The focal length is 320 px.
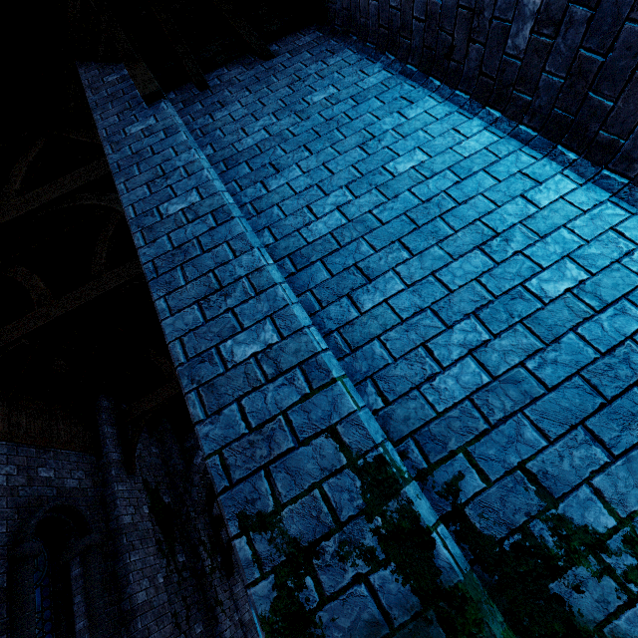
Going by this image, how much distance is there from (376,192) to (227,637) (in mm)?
10877

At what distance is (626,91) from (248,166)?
287cm

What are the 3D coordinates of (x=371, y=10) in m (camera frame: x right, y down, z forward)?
(0.59, -3.47, 3.58)

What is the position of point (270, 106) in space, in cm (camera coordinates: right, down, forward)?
(-55, -241, 362)

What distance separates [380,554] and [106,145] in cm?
412

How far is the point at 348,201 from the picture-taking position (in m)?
2.68

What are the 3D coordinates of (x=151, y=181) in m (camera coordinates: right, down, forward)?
(-1.47, -1.20, 2.79)

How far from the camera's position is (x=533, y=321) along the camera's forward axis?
1924mm

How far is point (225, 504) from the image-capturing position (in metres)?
1.46

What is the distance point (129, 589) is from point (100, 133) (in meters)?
7.97

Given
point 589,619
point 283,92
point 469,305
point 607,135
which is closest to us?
point 589,619

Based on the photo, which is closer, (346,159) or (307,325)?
(307,325)

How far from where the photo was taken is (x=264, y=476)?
1492 millimetres

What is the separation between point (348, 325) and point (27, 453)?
740cm

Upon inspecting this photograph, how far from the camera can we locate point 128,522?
703cm

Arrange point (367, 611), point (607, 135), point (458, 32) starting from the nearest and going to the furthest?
point (367, 611) → point (607, 135) → point (458, 32)

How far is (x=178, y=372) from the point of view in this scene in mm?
1835

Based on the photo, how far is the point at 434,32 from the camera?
3.03 meters

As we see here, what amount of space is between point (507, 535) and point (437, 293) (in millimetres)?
1341

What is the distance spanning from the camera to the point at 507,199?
240 cm

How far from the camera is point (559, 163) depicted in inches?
97.7

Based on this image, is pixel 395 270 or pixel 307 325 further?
pixel 395 270

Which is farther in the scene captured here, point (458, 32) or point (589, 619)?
point (458, 32)
